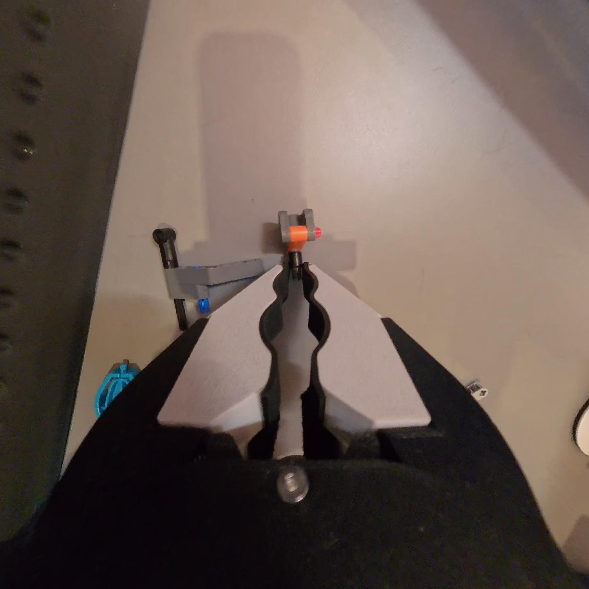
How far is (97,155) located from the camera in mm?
122

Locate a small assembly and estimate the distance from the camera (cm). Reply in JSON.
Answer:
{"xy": [297, 230], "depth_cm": 12.9}

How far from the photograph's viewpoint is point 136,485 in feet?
0.172

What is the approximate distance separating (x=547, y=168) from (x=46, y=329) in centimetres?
27.9

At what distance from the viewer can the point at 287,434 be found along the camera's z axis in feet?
0.601

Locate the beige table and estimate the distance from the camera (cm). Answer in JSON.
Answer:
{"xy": [412, 140], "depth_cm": 14.6}

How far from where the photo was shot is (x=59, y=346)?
0.455 feet

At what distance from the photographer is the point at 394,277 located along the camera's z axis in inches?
6.47

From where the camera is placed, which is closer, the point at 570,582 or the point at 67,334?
the point at 570,582

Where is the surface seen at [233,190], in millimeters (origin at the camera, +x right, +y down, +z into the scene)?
(-31, -54, 142)

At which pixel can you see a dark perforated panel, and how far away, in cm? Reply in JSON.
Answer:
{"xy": [19, 212], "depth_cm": 11.7}

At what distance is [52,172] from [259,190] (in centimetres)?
8.7

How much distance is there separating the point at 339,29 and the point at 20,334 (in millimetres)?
206

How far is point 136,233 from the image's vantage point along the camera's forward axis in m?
0.142

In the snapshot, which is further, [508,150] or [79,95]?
[508,150]

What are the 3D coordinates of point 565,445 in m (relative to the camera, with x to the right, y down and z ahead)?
(0.210, 0.116, 0.214)

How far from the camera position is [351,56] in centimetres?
13.3

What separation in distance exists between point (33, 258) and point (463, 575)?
170 millimetres

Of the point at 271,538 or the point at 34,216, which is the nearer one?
the point at 271,538

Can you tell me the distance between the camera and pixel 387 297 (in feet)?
0.548
